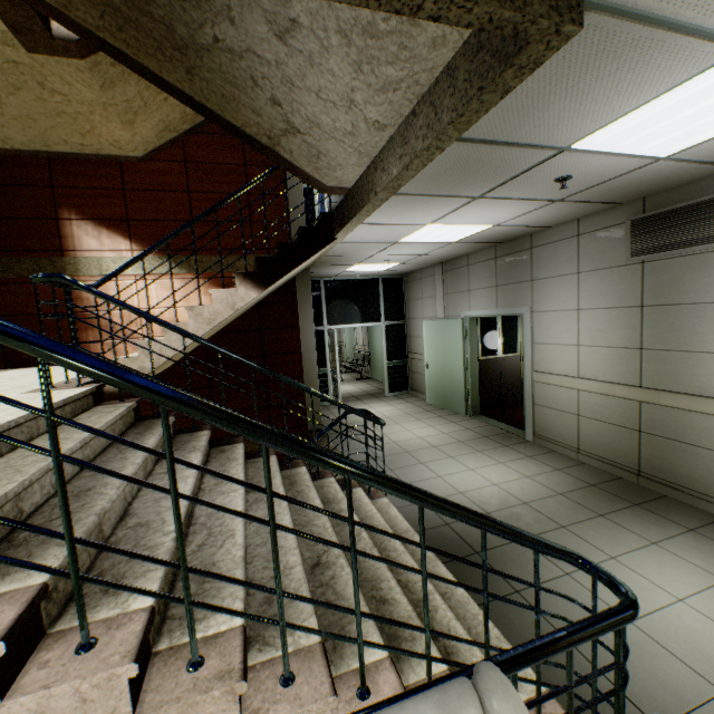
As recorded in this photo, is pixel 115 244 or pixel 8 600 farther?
pixel 115 244

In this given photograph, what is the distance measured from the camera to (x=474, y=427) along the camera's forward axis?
6.72 meters

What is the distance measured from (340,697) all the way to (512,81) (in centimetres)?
272

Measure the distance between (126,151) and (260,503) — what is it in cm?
604

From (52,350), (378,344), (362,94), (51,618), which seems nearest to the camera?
(52,350)

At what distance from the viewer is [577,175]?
311cm

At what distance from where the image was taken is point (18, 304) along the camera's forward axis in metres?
5.70

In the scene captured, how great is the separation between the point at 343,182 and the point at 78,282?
8.28 feet

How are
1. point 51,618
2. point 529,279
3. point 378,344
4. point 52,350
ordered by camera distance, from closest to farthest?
1. point 52,350
2. point 51,618
3. point 529,279
4. point 378,344

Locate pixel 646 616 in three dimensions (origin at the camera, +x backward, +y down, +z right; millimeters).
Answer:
(-2475, 1798, 2007)

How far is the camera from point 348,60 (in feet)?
6.64

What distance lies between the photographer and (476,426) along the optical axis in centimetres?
678

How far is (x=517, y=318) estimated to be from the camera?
786cm

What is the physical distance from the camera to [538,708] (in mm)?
1713

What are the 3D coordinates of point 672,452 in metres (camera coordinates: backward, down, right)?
(-3.91, 1.04, 3.45)

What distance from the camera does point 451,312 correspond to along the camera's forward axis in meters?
7.77

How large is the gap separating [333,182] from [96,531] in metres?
3.22

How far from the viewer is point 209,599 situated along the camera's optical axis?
59.0 inches

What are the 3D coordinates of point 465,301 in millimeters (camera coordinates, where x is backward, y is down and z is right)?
(-7227, -1118, 2202)

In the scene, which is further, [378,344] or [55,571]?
[378,344]

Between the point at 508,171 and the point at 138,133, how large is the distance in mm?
5392

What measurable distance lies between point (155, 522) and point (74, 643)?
27.3 inches

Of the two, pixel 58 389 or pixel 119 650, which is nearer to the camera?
pixel 119 650
